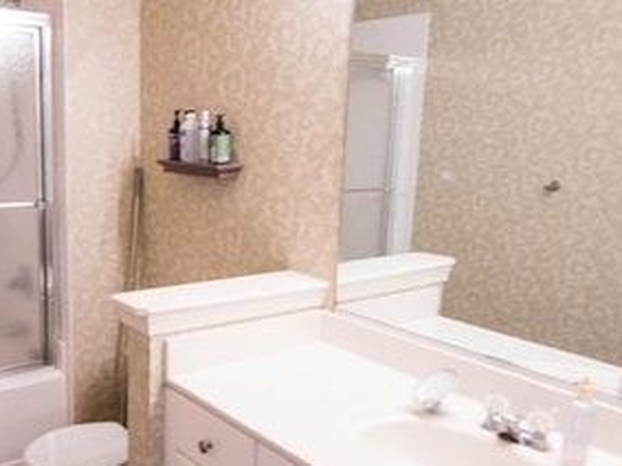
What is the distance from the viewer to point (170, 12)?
2361 mm

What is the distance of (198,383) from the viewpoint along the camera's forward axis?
1534mm

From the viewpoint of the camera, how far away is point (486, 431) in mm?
1398

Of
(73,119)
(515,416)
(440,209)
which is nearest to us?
(515,416)

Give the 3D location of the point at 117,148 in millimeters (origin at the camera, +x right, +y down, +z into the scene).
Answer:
(-795, -344, 2542)

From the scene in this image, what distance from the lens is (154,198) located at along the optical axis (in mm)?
2538

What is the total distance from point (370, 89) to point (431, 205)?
1.18 feet

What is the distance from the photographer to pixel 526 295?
1.55 meters

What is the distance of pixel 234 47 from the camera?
2.11 m

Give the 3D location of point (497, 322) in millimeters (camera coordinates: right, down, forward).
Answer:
(422, 211, 1589)

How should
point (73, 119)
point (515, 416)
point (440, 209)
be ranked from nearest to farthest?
point (515, 416), point (440, 209), point (73, 119)

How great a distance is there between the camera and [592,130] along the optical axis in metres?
1.41

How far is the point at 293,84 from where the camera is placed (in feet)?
6.35

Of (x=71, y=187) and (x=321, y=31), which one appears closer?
(x=321, y=31)

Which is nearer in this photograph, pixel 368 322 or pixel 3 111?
pixel 368 322

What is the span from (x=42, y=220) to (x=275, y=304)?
127 cm

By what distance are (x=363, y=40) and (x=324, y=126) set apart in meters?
0.25

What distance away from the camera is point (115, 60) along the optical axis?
2.48m

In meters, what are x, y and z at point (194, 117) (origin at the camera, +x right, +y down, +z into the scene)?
(-0.42, -0.40, 2.22)

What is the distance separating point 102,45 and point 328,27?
3.48 ft

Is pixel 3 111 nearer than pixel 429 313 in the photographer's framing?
No

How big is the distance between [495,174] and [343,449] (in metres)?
0.73

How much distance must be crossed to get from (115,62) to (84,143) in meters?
0.35
